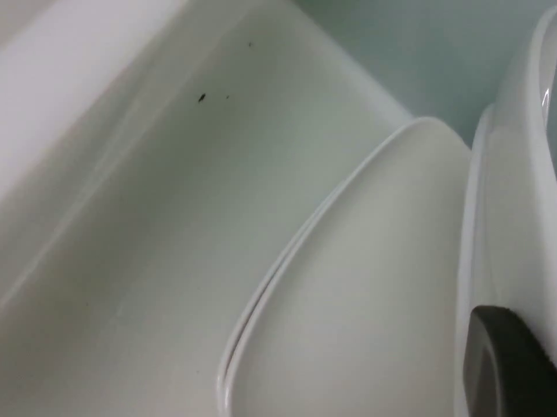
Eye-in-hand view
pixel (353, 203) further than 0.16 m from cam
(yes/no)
yes
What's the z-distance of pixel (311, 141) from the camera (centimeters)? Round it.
31 cm from the camera.
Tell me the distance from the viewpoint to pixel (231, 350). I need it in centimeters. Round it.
25 cm from the camera.
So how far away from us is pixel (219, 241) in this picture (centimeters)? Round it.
I'd say 27 cm.
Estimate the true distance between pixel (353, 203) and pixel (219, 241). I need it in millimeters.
Straight line: 74 mm.
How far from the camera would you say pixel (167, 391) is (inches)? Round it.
Pixel (167, 391) sits about 9 in away.
